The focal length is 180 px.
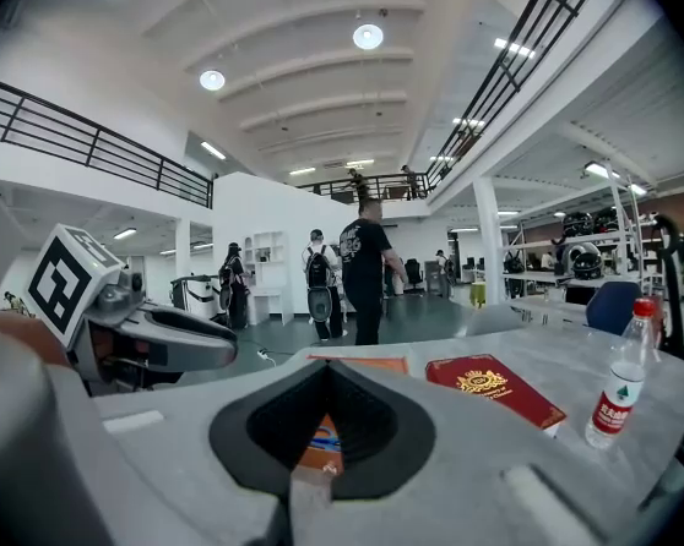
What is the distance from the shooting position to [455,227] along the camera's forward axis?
15.935 feet

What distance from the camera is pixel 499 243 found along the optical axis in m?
2.424

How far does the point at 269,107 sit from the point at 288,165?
2.024m

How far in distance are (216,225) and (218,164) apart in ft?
7.713

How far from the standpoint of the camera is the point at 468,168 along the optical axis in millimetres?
2620

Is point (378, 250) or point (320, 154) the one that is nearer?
point (378, 250)

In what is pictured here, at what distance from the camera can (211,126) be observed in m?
3.401

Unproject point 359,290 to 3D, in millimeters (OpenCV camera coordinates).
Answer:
(141, 140, 1451)

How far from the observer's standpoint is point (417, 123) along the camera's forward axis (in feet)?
12.227

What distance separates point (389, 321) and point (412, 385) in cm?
324.8

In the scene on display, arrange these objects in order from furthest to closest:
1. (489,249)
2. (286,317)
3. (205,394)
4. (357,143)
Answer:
(357,143), (286,317), (489,249), (205,394)

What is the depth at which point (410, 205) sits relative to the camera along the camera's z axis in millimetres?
4649

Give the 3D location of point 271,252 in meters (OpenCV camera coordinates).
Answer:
(-1.431, -0.411, 3.579)

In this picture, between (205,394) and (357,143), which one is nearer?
(205,394)

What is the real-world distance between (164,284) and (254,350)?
421.9 centimetres

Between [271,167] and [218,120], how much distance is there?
235.2cm

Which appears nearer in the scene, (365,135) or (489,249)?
(489,249)

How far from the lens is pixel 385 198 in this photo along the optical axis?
4909 millimetres

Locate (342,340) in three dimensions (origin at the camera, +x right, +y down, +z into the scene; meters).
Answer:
(0.013, 0.937, 2.462)

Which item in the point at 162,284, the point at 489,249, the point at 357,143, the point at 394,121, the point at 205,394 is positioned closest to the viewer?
the point at 205,394

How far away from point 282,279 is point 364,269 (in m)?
2.542

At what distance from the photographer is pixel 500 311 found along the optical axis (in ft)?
2.362

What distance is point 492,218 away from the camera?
2443mm
